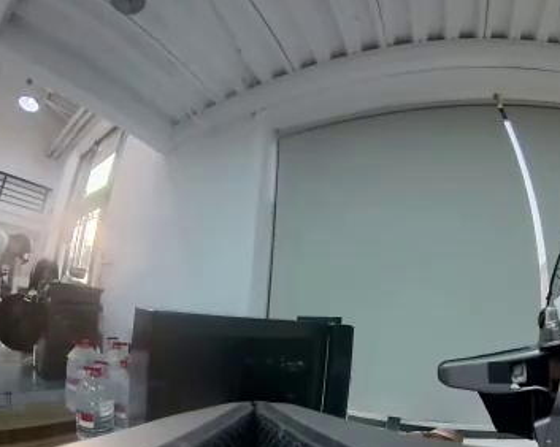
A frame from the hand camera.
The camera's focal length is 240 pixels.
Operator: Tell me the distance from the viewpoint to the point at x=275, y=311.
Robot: 1.74 meters
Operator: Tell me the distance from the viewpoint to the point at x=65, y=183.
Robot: 4.54 meters
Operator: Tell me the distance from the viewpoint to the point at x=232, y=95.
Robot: 2.38 meters
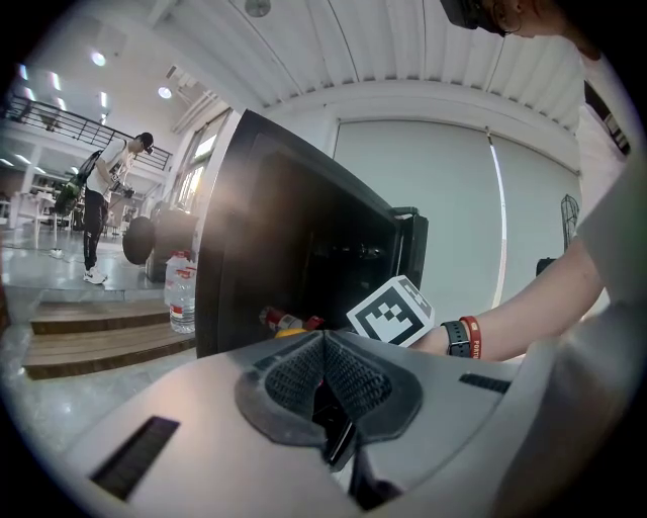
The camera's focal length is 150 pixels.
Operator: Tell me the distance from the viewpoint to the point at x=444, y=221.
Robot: 1.20 meters
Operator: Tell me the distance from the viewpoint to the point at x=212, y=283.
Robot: 0.12 meters
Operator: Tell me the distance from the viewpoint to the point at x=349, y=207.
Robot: 0.28 meters
